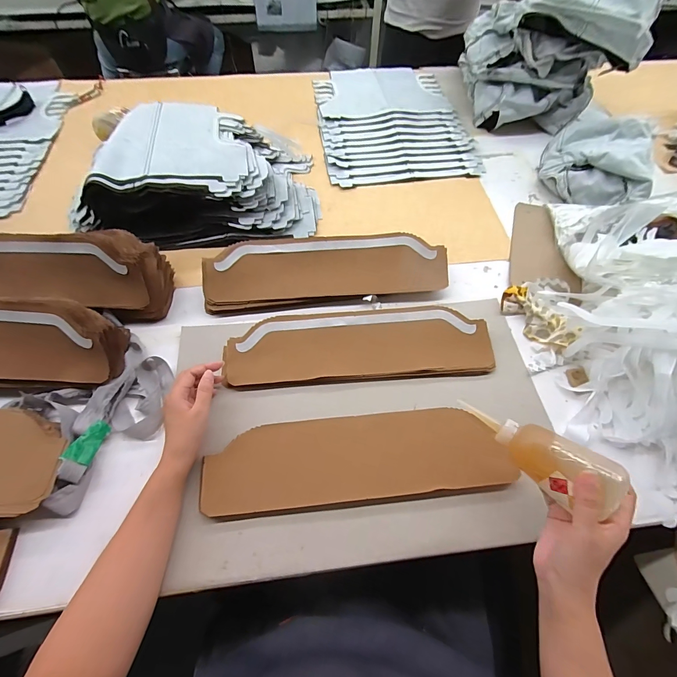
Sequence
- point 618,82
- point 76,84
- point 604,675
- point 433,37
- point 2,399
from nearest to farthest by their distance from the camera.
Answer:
point 604,675
point 2,399
point 76,84
point 433,37
point 618,82

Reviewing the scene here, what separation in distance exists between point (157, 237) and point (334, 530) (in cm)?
57.3

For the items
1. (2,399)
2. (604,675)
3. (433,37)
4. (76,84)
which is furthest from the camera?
(433,37)

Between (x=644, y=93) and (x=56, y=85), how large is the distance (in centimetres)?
186.3

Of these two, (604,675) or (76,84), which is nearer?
(604,675)

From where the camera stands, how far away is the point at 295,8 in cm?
155.2

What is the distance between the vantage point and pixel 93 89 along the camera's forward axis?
914 mm

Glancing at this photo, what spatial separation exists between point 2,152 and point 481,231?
1102mm

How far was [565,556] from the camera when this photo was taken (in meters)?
0.319

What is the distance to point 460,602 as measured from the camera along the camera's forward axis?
0.498 m

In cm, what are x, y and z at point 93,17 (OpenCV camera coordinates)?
(-96.2, -126.0, 127.8)

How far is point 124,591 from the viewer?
0.342m

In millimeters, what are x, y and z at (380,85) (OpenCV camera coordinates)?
(119, -724, 933)

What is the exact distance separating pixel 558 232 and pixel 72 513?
90.4 cm

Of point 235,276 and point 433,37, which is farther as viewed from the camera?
point 433,37

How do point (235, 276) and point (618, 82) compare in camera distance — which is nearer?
point (235, 276)

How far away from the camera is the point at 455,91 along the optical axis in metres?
0.924

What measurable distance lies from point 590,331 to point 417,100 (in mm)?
767

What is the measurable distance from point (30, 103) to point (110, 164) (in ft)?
1.725

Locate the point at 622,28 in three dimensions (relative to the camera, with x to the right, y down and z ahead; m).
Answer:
(0.560, -0.611, 0.643)

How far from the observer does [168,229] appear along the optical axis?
0.606 m

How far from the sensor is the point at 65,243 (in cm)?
50.0

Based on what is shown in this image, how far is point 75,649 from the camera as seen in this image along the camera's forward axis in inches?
11.98
